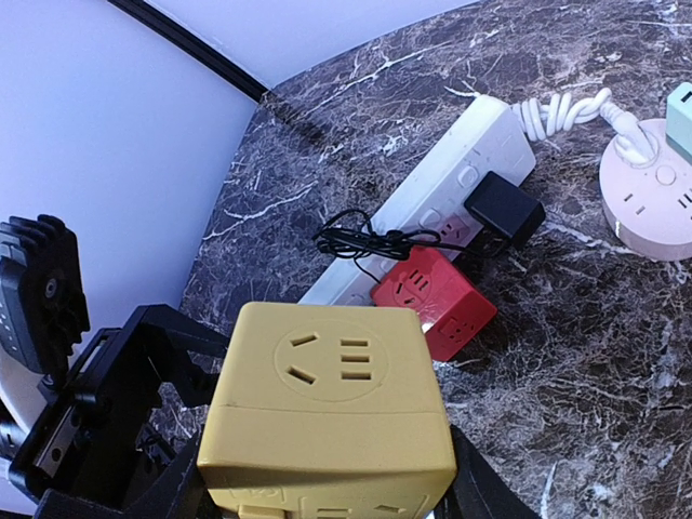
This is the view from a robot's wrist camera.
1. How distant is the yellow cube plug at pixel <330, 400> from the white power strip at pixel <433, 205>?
It comes to 7.7 in.
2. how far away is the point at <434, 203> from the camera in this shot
It's roughly 9.8 in from the lens.
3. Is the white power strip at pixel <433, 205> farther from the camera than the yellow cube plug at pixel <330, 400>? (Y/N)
Y
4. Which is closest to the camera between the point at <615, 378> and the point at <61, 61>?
That would be the point at <615, 378>.
